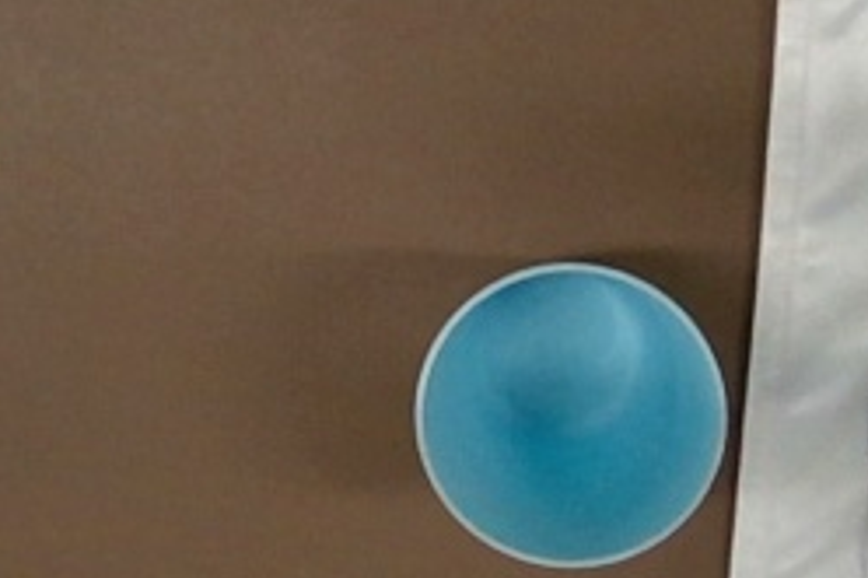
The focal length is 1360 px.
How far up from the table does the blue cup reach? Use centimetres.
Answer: 6.9
